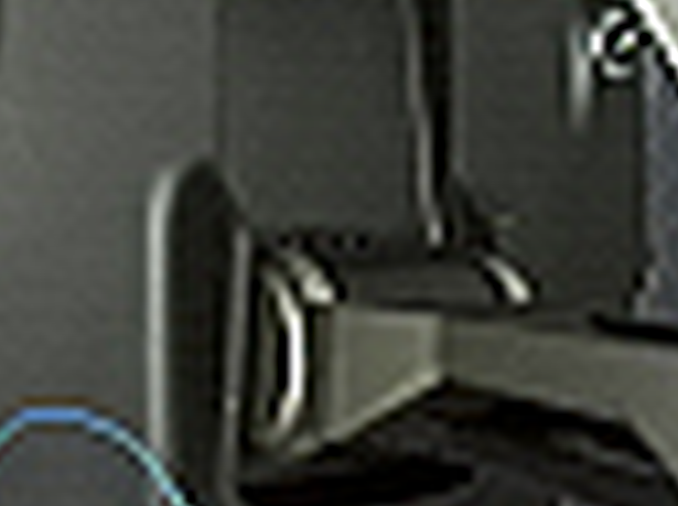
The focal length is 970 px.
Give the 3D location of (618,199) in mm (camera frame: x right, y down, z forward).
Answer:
(239, -46, 800)

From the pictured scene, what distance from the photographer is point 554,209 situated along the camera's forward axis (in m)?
0.76

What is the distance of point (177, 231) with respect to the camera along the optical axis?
58.7 cm

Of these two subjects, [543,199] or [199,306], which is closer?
[199,306]

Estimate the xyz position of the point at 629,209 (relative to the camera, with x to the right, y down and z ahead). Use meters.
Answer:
(0.249, -0.037, 0.803)

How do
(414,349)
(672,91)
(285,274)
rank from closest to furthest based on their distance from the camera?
1. (414,349)
2. (285,274)
3. (672,91)

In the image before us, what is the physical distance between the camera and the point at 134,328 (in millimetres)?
577

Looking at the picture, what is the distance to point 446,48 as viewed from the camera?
0.72 m

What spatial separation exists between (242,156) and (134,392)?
172mm

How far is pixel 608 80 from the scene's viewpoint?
2.631 ft

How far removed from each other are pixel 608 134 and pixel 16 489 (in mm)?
526

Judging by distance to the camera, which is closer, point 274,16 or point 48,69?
point 48,69

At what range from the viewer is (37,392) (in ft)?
1.79

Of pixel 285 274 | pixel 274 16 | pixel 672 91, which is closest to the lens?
pixel 285 274

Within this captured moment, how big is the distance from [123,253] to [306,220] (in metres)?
0.14

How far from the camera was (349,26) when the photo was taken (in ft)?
2.34

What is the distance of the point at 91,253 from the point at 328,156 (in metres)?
0.19

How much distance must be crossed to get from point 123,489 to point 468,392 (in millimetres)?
215

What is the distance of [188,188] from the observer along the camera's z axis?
590mm

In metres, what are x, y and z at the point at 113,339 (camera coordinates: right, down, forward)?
(-0.126, 0.049, 0.570)

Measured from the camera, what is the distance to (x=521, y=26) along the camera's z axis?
75.4 cm

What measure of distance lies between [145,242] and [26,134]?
8.7 cm

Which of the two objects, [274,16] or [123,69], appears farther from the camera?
[274,16]
